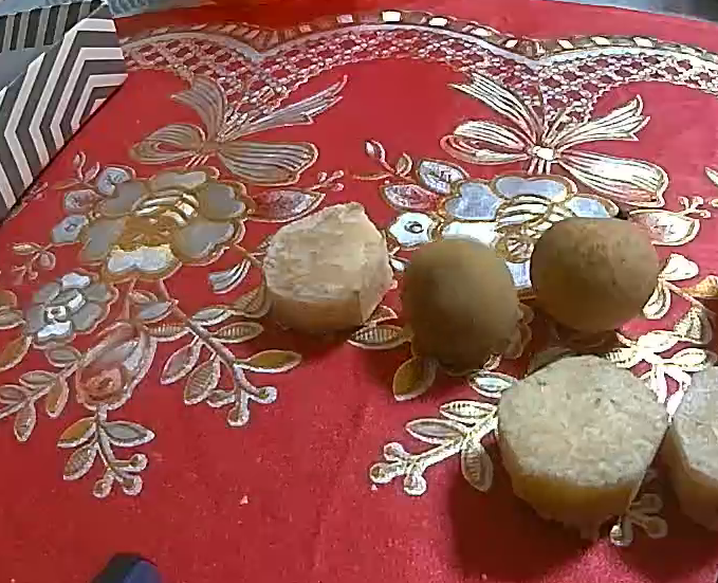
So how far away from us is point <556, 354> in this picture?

138 millimeters.

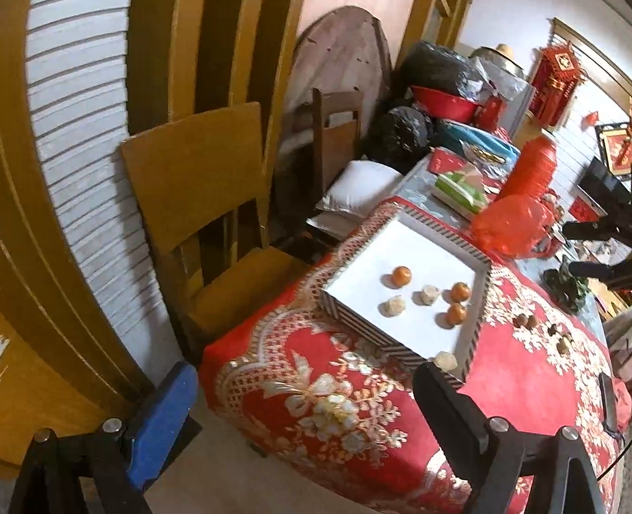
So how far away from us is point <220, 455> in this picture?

782 millimeters.

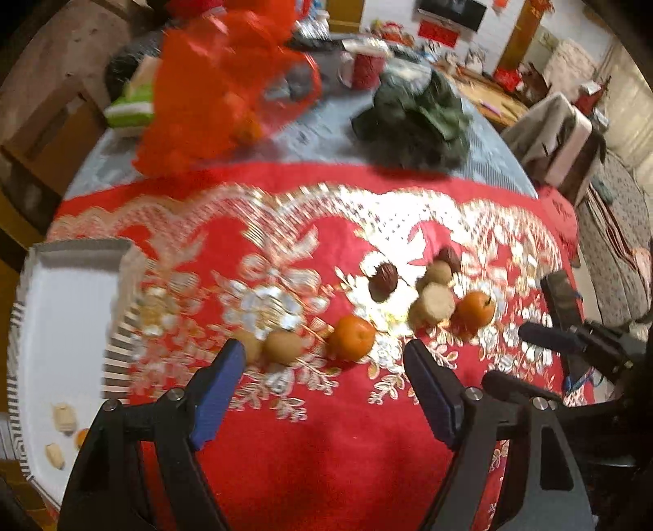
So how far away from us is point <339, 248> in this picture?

222 millimeters.

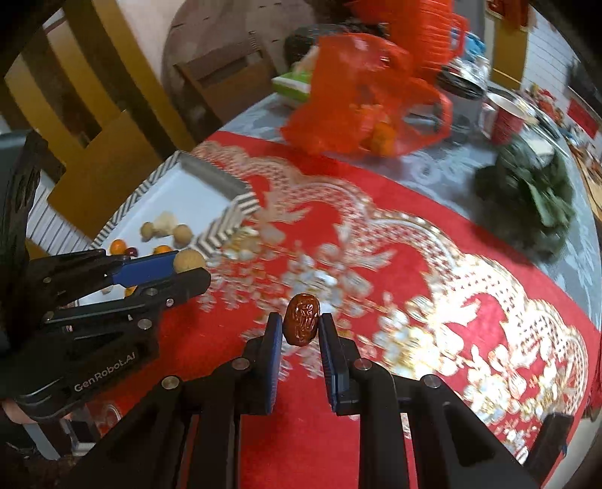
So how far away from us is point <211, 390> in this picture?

62 millimeters.

